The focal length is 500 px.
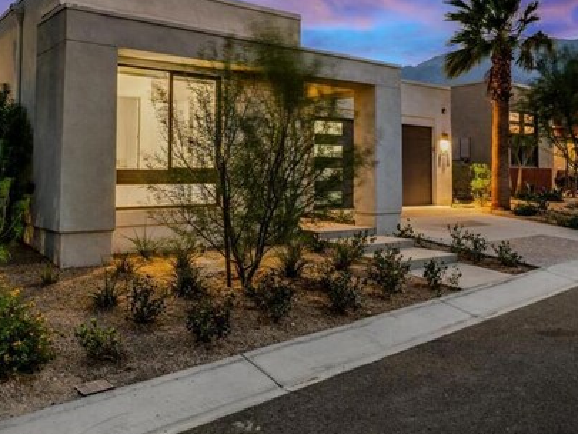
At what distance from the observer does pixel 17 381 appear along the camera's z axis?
4168 mm

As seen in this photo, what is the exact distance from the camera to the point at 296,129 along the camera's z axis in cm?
621

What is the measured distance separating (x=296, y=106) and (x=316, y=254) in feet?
11.2

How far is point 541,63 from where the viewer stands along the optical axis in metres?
15.5

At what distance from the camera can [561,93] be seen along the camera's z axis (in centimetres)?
1477

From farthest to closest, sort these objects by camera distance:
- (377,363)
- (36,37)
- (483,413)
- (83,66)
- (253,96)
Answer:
(36,37), (83,66), (253,96), (377,363), (483,413)

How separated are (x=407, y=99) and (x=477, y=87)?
438 cm

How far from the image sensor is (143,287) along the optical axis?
5.77 meters

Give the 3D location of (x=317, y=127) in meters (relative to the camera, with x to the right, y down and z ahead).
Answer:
(0.38, -1.16, 6.45)

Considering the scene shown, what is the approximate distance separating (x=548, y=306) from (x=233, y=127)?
483 cm

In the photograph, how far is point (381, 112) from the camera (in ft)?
33.7

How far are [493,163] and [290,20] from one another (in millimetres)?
9346

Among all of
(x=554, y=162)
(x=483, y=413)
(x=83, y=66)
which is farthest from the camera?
(x=554, y=162)

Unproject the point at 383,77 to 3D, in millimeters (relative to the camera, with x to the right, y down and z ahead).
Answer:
(1980, -2918, 10253)

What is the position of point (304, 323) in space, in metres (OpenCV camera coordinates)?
(0.19, 1.18, 5.72)

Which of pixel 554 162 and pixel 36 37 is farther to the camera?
pixel 554 162

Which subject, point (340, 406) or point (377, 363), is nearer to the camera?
point (340, 406)

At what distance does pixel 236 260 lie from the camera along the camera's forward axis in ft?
21.7

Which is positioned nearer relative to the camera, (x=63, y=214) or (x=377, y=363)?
(x=377, y=363)

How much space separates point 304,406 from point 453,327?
2.66 m

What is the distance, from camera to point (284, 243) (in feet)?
22.0

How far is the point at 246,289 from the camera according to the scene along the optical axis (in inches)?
254

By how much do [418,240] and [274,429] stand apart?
24.3ft
